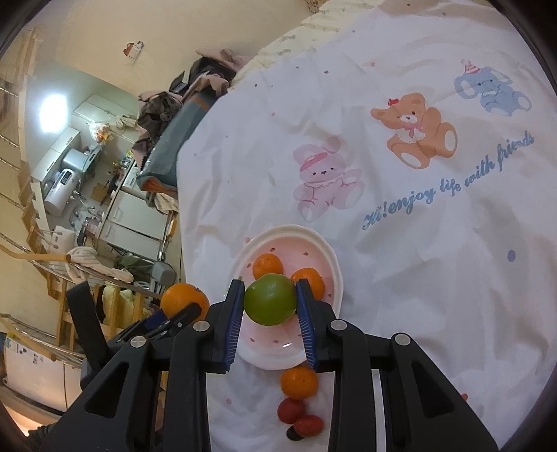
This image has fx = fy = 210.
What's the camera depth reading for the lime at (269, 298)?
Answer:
11.3 cm
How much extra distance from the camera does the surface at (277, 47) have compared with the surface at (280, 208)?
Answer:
26.7 cm
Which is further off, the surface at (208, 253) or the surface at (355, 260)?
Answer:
the surface at (208, 253)
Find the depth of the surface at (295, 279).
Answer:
23.9 cm
